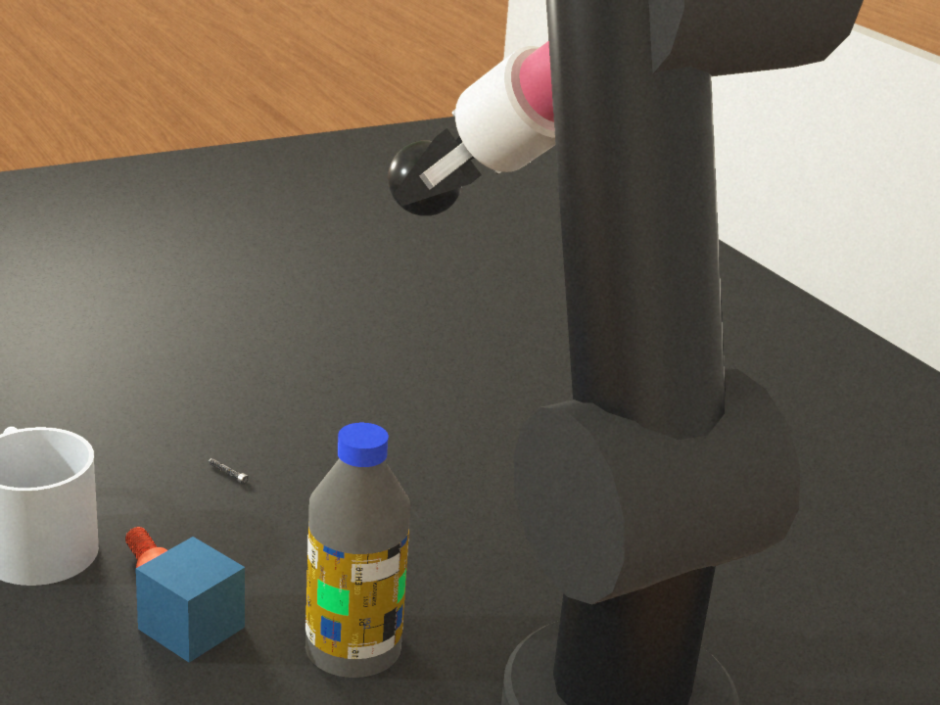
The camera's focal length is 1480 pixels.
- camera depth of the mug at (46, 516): 972 millimetres
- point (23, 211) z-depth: 1540 millimetres
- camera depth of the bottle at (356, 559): 893 millimetres
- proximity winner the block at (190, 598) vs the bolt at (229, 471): The block
